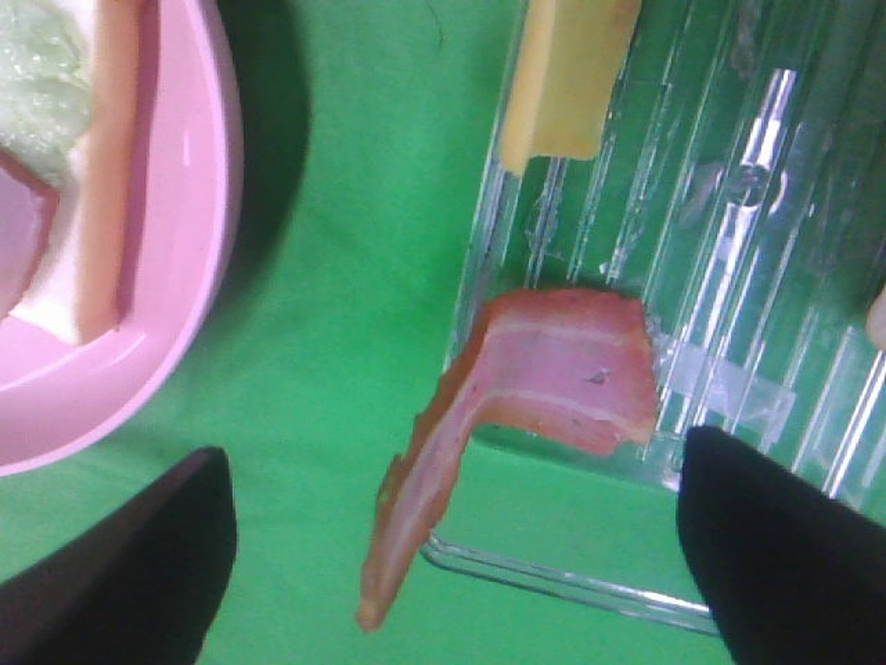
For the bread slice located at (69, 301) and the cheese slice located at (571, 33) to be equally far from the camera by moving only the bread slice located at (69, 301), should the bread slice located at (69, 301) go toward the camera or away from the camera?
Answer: Toward the camera
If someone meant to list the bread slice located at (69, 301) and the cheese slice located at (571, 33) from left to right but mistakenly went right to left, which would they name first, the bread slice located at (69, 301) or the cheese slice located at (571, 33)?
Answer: The cheese slice
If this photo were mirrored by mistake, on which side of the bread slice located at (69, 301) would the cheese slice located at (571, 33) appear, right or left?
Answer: Left
